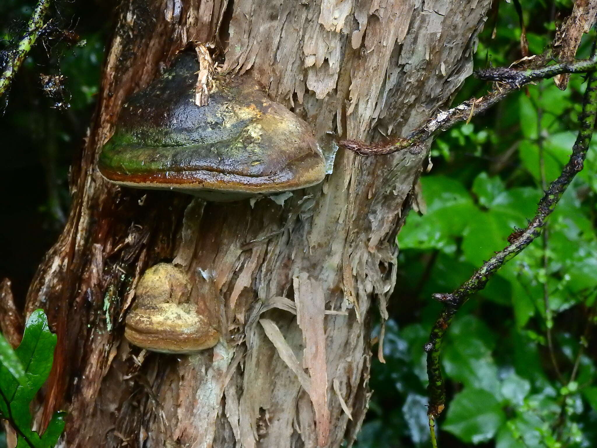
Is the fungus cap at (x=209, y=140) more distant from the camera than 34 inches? No
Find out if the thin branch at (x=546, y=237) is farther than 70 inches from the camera No
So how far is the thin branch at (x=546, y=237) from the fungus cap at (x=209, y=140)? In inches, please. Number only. 16.2
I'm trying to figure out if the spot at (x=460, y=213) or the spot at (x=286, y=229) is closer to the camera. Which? spot at (x=286, y=229)
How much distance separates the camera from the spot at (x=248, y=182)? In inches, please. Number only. 18.6
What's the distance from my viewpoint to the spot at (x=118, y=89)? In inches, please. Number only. 21.8
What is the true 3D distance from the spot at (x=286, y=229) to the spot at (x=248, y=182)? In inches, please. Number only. 3.2
